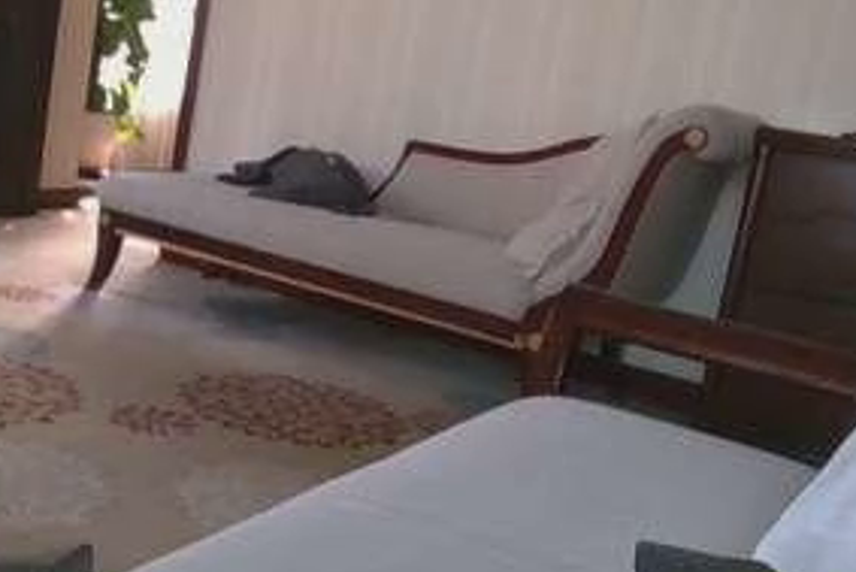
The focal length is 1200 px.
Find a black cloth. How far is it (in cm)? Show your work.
Location: (300, 174)
Opposite edges: (237, 163), (368, 188)
Span in the image = √((368 − 237)² + (188 − 163)²) = 133 px
Actual span ≈ 47.4 cm
Depth = focal length × actual span / span in the image = 1200 × 47.4 / 133 = 427.7 cm
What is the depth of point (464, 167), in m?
3.874
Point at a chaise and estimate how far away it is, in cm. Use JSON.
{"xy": [467, 249], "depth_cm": 334.1}
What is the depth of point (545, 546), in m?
1.106
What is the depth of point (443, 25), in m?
3.991
